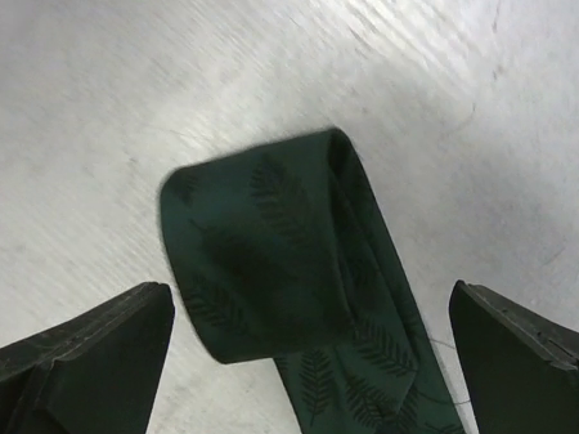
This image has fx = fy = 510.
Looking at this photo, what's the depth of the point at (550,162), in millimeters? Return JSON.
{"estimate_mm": 198}
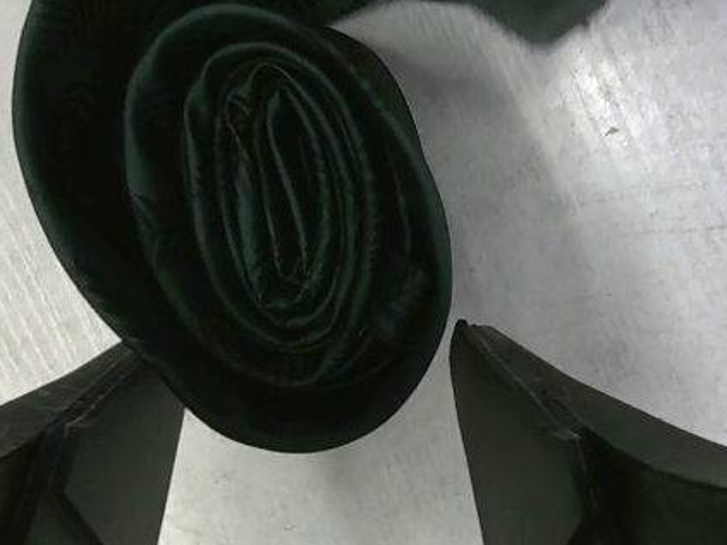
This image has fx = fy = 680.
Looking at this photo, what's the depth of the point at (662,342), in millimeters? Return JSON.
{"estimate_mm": 168}
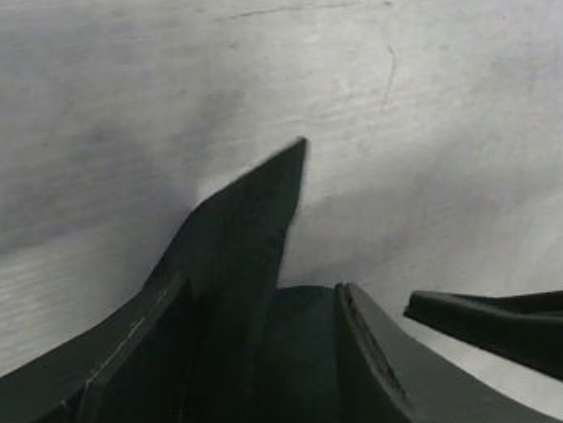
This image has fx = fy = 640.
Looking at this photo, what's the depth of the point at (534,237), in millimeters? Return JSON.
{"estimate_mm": 283}
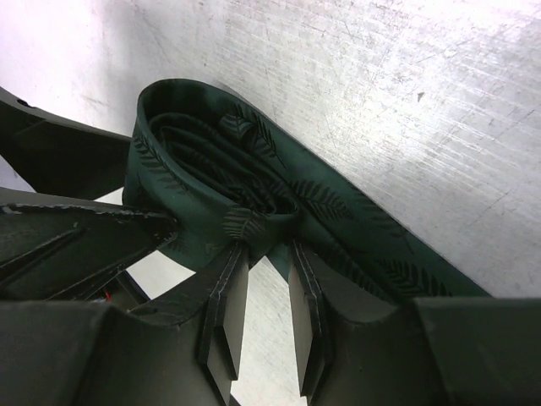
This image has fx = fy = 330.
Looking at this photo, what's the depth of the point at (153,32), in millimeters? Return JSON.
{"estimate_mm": 185}
